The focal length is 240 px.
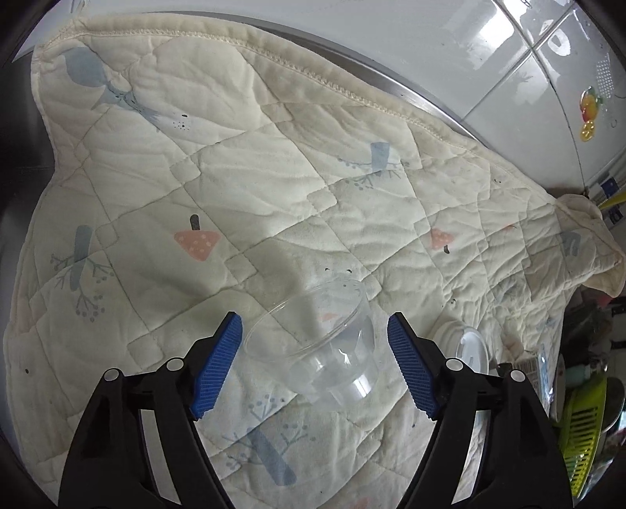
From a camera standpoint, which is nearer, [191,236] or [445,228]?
[191,236]

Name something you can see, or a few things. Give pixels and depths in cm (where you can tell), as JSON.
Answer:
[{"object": "clear plastic cup", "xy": [317, 344]}, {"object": "quilt", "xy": [274, 176], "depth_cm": 15.2}]

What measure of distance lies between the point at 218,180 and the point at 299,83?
3.19 inches

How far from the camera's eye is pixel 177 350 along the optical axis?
0.107m

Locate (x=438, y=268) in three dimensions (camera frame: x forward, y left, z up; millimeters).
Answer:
(214, -120, -15)

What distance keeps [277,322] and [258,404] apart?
0.166 feet

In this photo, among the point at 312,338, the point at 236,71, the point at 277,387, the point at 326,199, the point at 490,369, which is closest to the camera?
the point at 236,71

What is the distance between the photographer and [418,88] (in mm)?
133

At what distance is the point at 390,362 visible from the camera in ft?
0.516

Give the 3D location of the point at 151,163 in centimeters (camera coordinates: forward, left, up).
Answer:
(12.5, 10.9, 5.9)

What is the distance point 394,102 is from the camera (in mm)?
103

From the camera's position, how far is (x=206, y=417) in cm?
9.7

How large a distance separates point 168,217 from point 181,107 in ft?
0.227

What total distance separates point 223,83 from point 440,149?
0.139m

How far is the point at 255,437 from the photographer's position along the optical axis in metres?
0.102

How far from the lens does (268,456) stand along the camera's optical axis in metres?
0.098

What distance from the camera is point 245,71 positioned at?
0.091m

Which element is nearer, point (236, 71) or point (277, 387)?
point (236, 71)
